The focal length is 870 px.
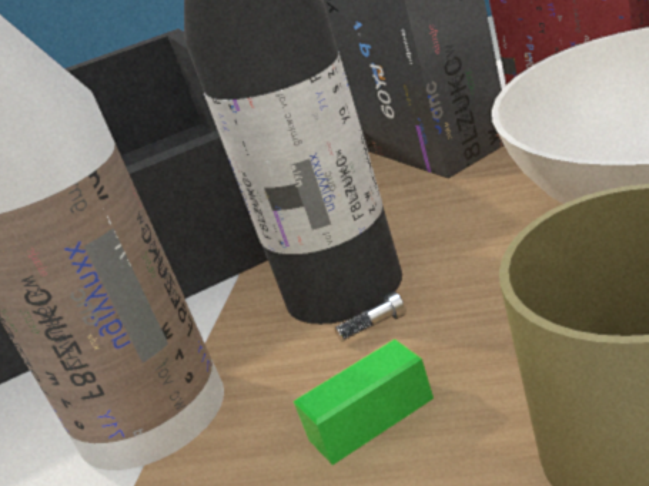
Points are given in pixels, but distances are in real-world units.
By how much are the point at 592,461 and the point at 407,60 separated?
11.13 inches

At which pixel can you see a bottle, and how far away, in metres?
(46,218), 0.312 metres

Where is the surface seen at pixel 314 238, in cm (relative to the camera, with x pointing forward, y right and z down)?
(38.8, -0.4, -0.2)

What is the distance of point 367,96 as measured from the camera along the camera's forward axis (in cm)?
53.5

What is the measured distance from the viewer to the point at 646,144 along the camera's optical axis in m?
0.459

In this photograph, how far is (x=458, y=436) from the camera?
321 mm

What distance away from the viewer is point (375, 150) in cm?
56.0

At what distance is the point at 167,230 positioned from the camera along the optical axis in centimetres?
45.4

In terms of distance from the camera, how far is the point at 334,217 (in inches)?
15.14

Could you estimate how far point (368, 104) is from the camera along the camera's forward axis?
0.539 m

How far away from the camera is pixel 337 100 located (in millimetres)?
370

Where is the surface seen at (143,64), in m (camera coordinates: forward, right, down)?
(0.669, -0.133, -0.132)
